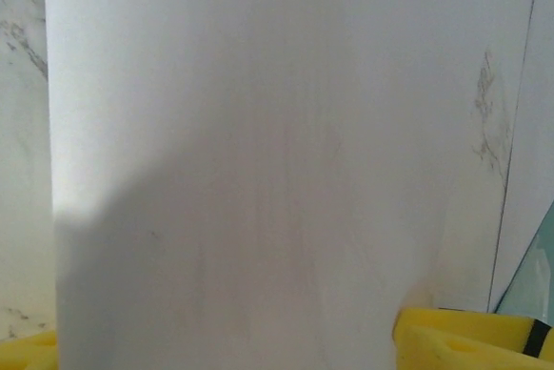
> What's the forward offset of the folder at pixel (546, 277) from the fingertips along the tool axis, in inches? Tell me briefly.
That'd be 5.7 in.
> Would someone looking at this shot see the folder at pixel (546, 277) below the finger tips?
No.
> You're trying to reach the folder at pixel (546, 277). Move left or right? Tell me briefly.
The folder at pixel (546, 277)? right.
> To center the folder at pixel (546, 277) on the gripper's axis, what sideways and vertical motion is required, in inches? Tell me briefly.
It's 8.1 in right and 3.4 in down.
